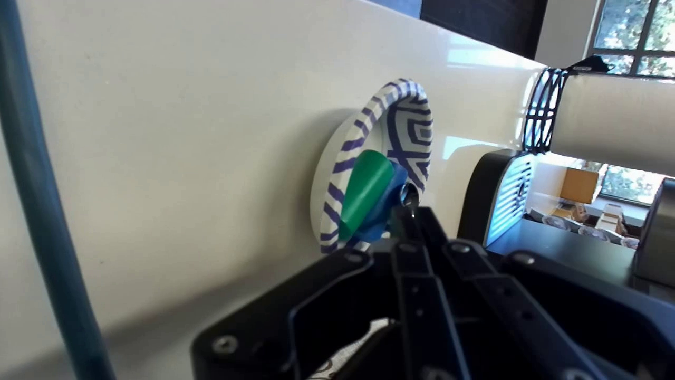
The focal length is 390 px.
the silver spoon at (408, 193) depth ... 294 mm.
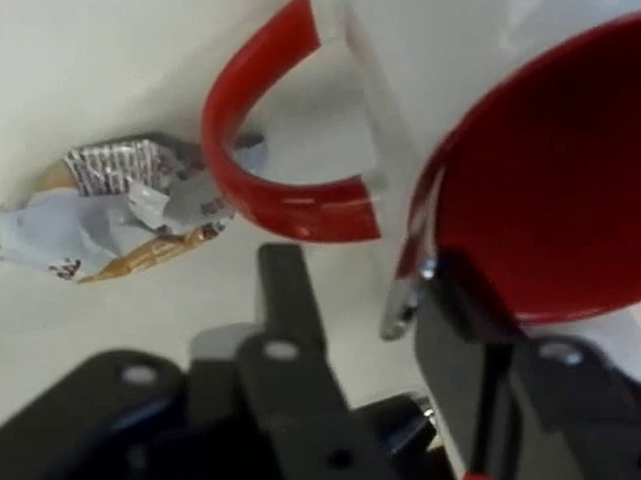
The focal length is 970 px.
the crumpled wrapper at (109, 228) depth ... 294 mm.
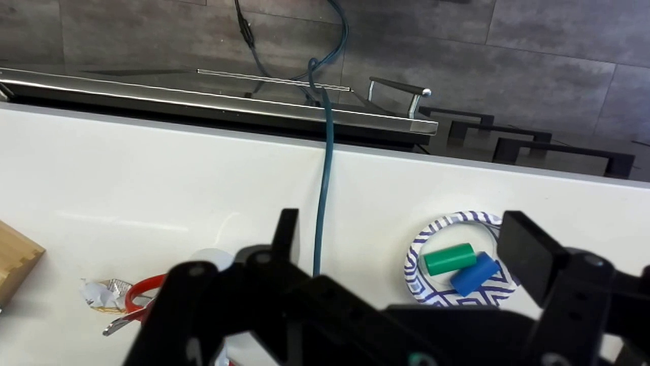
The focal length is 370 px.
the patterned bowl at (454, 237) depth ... 482 mm.
